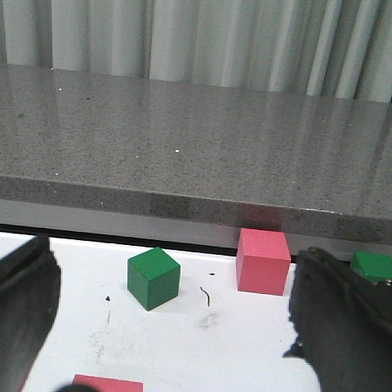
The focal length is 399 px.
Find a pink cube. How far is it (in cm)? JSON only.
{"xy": [264, 259], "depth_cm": 50.4}
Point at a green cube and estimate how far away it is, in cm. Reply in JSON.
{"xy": [154, 278], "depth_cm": 47.1}
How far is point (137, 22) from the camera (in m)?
1.07
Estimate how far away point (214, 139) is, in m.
0.74
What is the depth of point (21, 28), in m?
1.09
